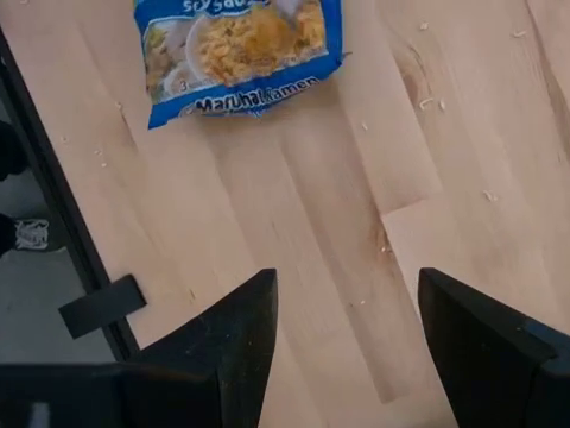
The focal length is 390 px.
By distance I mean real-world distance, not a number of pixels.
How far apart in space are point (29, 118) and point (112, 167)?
67 millimetres

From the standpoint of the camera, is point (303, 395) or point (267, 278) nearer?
point (267, 278)

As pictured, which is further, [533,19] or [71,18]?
[71,18]

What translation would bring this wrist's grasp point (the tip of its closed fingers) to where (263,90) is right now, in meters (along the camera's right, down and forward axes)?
(-0.032, -0.093, 0.126)

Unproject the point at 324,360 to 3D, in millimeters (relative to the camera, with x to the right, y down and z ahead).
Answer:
(28, 102, 266)

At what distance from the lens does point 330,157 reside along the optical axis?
10.12 inches

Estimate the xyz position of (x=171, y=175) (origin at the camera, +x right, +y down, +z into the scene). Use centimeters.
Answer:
(-7.7, -2.6, 27.1)

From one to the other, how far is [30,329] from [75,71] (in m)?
1.063

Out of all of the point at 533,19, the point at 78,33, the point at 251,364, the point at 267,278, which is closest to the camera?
the point at 251,364

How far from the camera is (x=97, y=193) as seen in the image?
278mm

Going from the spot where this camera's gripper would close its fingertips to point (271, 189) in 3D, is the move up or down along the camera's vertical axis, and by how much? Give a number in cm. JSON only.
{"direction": "up", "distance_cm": 3.5}

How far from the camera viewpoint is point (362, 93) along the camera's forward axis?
0.252 m

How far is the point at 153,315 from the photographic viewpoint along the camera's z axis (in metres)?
0.279

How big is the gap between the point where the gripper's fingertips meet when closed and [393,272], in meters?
0.160

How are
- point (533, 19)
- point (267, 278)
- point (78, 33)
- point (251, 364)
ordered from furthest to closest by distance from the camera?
point (78, 33), point (533, 19), point (267, 278), point (251, 364)

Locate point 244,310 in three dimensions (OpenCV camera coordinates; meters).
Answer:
(-0.008, 0.019, 0.077)

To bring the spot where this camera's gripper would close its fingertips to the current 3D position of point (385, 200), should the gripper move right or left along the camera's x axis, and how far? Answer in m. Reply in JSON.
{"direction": "right", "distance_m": 0.048}

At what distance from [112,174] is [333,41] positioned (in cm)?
17.3

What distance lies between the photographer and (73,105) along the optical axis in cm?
27.6

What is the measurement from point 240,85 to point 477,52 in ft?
0.511

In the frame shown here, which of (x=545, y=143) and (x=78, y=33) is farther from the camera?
(x=78, y=33)

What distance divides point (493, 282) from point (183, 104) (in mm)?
230

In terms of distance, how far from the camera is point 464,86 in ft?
0.801

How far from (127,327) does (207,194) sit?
4.33 inches

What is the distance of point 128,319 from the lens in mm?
280

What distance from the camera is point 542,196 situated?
0.243 m

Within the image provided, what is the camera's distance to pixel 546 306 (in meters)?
0.246
